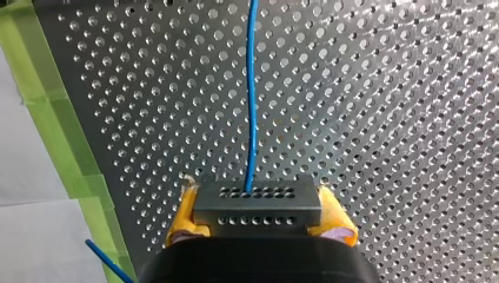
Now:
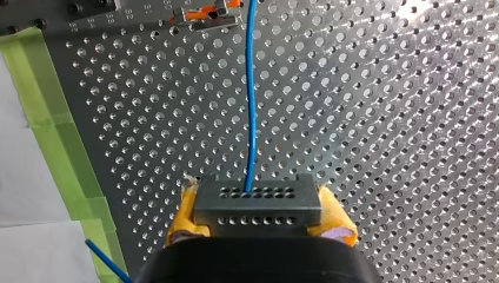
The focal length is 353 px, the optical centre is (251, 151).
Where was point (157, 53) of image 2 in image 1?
[151, 25]
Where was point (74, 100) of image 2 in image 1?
[68, 76]
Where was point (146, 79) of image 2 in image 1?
[141, 52]
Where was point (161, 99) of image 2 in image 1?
[157, 73]
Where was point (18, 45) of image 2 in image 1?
[9, 19]
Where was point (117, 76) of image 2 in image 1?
[111, 49]
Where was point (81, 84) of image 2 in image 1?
[75, 59]
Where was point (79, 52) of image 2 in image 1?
[72, 25]
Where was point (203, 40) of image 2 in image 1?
[197, 12]
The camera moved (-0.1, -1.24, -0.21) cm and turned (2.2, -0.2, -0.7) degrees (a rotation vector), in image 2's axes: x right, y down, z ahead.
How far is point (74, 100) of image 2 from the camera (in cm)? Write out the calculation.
Match in image 1: (68, 76)
Lens distortion: small
Corrected for the turn = (68, 76) rotated by (-2.2, 0.2, 0.7) degrees = (72, 88)
Parallax in y = 88 - 100 = -12 px
Pixels from centre = 88 - 151 = -63 px
Depth = (focal length * move down - pixels from centre * move ahead) / parallax = (353 * (-1.24) - (-63) * (-0.21)) / (-12) = (-437.72 - 13.23) / (-12) = -450.95 / (-12) = 37.6 cm
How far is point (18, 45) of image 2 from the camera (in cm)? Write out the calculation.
Match in image 1: (9, 19)
Lens distortion: small
Corrected for the turn = (9, 19) rotated by (-2.2, 0.2, 0.7) degrees = (16, 32)
Parallax in y = 32 - 45 = -13 px
Pixels from centre = 32 - 151 = -119 px
Depth = (focal length * move down - pixels from centre * move ahead) / parallax = (353 * (-1.24) - (-119) * (-0.21)) / (-13) = (-437.72 - 24.99) / (-13) = -462.71 / (-13) = 35.6 cm
